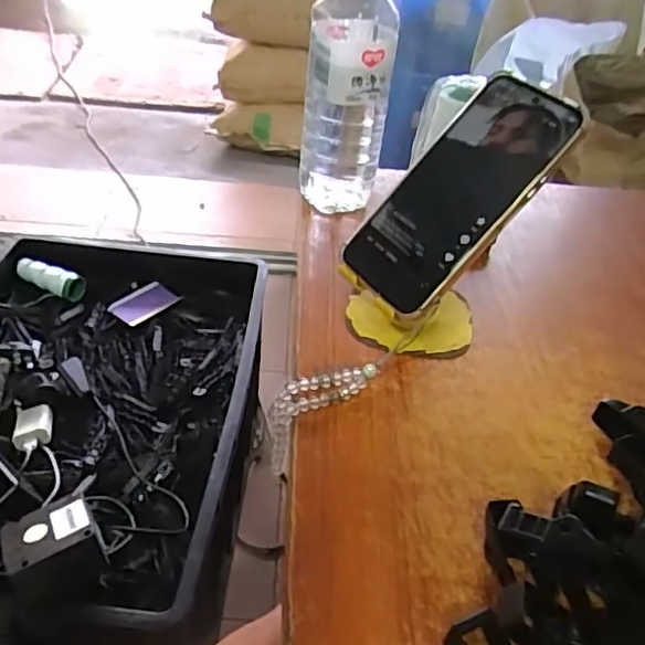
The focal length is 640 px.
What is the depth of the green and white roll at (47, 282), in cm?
97.9
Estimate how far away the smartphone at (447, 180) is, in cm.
41.7
